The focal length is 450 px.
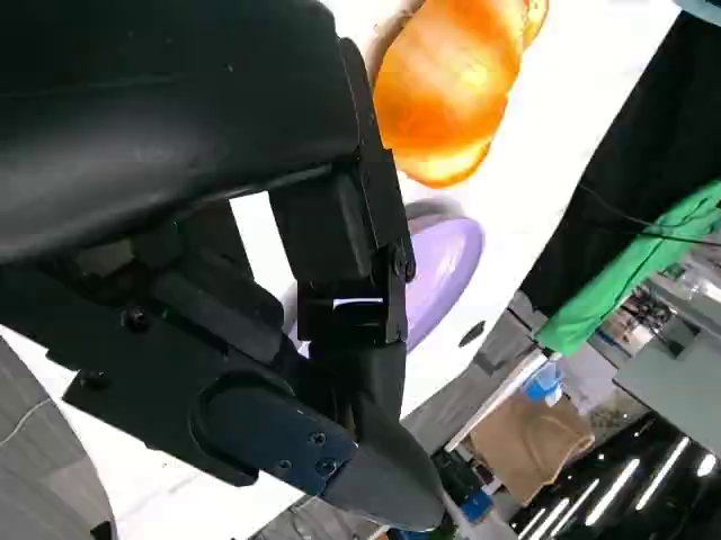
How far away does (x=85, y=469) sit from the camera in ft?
5.09

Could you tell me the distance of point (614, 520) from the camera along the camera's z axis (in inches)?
191.07

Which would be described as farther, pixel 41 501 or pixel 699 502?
pixel 699 502

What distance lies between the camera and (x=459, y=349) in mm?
691

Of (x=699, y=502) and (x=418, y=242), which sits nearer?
(x=418, y=242)

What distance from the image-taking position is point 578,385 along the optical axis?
20.741ft

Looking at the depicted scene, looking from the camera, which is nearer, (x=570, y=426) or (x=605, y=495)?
(x=570, y=426)

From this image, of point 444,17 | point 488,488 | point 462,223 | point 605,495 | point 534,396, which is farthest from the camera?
point 488,488

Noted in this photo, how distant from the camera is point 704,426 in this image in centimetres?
101.1

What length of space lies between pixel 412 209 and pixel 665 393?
43.47 inches

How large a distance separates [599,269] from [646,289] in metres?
0.66

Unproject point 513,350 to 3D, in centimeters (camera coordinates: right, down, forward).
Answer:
(36.6, 19.8, 110.8)

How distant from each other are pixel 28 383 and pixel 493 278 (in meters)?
1.22

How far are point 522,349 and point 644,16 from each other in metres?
0.85

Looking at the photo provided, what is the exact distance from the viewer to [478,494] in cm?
600.4

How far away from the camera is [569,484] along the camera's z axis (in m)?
5.70

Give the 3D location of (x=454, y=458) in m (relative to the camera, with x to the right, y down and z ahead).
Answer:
(1.239, 2.648, 6.234)

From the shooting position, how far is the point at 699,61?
0.53 metres

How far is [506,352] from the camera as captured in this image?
113.4cm

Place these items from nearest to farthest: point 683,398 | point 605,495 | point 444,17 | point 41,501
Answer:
point 444,17, point 683,398, point 41,501, point 605,495

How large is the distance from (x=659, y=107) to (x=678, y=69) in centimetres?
4.8

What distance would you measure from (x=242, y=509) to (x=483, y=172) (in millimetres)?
464

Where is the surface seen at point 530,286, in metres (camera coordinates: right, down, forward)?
(0.312, 0.028, 0.848)
